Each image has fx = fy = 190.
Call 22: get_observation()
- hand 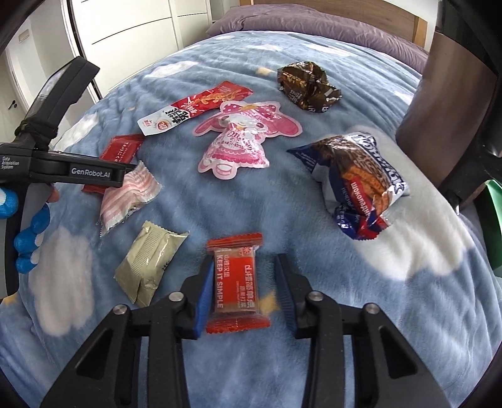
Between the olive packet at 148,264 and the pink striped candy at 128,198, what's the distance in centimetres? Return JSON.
{"answer_cm": 6.2}
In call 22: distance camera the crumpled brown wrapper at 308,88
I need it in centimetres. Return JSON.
{"answer_cm": 16.1}
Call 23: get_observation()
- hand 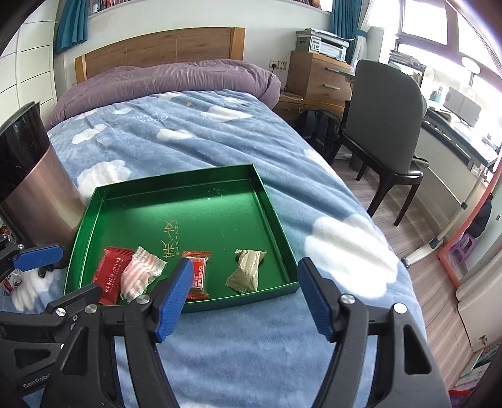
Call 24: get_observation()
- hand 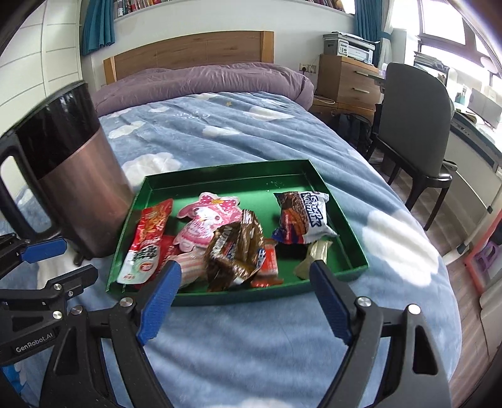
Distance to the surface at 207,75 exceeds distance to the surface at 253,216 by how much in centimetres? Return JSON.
{"answer_cm": 72.0}
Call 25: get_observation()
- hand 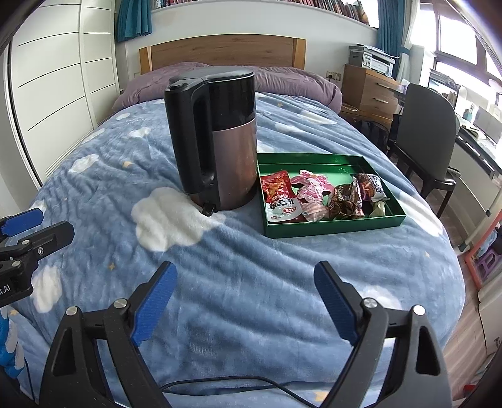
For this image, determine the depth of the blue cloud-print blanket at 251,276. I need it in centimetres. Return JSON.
{"answer_cm": 25.2}
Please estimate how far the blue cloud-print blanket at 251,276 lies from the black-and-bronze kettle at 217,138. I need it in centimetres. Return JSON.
{"answer_cm": 19.6}
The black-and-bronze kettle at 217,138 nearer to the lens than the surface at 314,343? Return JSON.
{"answer": false}
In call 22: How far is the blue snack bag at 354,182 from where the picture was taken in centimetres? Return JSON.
{"answer_cm": 10.0}
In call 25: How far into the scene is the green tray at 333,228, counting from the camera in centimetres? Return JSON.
{"answer_cm": 29.6}
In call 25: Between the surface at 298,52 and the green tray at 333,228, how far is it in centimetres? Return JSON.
{"answer_cm": 178.0}
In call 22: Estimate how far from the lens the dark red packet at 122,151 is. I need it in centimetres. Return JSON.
{"answer_cm": 17.6}
